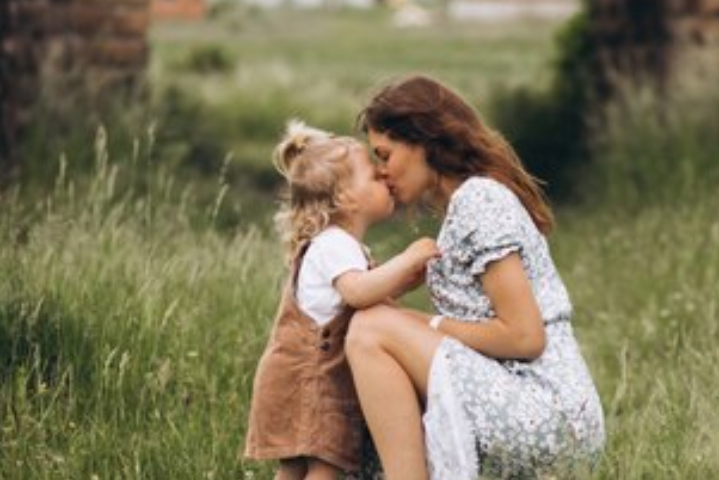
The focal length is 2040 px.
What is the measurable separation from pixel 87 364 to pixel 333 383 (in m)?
1.18

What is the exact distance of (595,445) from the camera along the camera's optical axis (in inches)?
209

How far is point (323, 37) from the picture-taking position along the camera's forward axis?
57.7 m

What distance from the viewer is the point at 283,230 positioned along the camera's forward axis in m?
5.47

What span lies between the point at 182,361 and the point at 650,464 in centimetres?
162

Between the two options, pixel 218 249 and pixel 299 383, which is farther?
pixel 218 249

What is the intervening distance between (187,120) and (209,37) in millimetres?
43063

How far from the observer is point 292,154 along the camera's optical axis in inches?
213

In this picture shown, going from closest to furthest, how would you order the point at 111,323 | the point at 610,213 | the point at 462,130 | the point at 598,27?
the point at 462,130 → the point at 111,323 → the point at 610,213 → the point at 598,27

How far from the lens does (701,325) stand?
24.3ft

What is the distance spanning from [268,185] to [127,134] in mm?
3451

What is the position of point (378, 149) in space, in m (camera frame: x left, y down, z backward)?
(-0.05, -0.24, -5.42)

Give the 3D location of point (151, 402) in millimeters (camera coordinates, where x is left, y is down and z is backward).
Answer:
(613, 480, -6135)

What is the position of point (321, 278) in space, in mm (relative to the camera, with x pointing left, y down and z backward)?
(98, 99, -5316)

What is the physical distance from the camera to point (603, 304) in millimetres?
8667

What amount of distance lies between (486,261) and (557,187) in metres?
7.76

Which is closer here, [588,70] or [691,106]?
[691,106]

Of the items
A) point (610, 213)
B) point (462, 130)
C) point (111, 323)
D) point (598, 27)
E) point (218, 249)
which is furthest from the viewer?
point (598, 27)

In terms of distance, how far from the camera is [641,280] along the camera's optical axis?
863cm

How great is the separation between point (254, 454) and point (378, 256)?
4.43m

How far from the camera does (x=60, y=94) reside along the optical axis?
1091 cm

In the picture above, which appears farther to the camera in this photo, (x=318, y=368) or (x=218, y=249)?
(x=218, y=249)

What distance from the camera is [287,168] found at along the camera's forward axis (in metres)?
5.43
